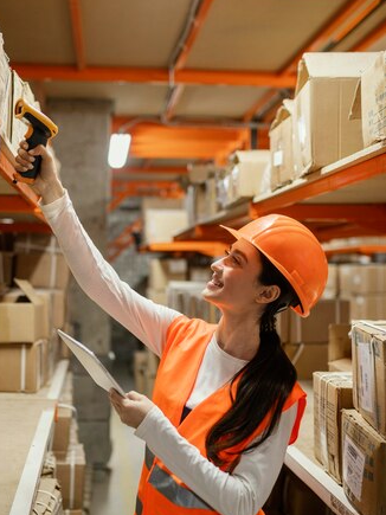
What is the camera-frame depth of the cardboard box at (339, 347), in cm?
326.0
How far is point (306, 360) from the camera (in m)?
4.098
